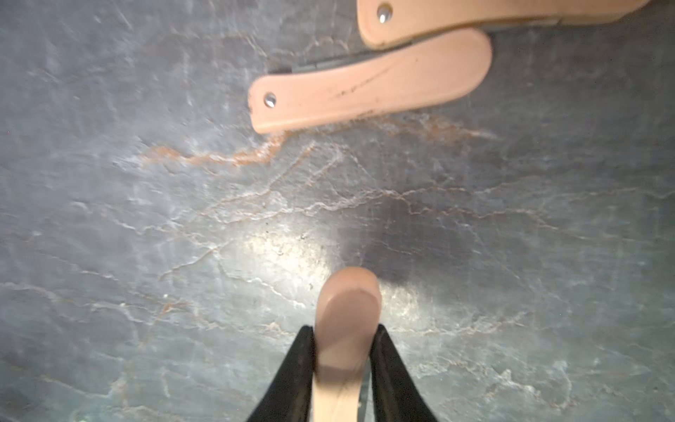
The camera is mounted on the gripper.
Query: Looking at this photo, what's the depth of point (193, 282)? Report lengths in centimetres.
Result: 13.7
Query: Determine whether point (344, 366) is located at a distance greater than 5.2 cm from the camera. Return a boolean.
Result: True
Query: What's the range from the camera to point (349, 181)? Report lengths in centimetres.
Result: 11.2
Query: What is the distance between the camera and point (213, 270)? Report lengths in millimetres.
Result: 133
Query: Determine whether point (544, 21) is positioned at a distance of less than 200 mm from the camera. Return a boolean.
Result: True
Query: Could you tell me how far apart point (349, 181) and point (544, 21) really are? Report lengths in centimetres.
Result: 9.3
